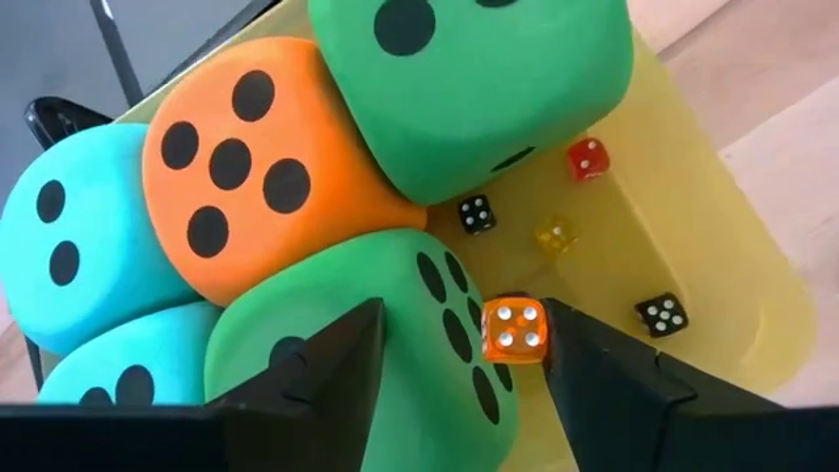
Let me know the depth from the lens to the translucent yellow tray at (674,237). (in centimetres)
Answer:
16.7 centimetres.
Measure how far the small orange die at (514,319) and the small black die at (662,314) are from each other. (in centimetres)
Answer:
9.5 centimetres.
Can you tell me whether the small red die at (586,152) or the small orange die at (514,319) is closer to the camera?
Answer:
The small orange die.
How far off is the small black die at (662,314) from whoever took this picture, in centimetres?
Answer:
16.1 centimetres.
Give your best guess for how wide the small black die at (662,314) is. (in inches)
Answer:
0.6 inches.
